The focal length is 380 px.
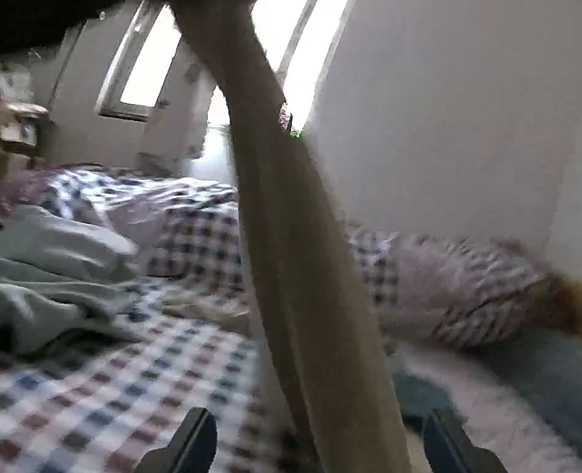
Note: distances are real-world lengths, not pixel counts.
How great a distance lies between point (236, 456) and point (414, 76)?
1.554 metres

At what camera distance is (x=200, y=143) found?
1.402m

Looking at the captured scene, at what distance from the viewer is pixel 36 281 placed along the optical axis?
1.448ft

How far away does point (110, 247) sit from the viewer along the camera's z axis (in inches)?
21.74

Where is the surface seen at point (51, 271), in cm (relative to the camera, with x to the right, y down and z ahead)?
(-34.8, 3.2, 46.5)

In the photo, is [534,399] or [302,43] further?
[302,43]

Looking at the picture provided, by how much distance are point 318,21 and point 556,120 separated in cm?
119.8

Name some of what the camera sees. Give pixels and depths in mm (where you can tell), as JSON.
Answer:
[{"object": "checked bed", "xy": [23, 441], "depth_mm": 228}, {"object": "long beige garment", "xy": [304, 288]}]

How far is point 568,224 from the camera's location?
1299 mm

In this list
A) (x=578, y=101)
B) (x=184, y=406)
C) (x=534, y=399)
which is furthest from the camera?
(x=578, y=101)

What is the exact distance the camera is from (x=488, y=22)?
1.418 m

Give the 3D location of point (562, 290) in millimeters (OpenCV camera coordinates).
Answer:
(880, 133, 990)

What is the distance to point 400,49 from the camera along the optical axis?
1450 mm

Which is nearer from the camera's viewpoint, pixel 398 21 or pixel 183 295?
pixel 183 295

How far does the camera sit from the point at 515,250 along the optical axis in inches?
49.01

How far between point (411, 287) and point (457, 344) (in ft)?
0.828

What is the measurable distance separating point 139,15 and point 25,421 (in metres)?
1.860

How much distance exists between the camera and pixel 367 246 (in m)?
1.057
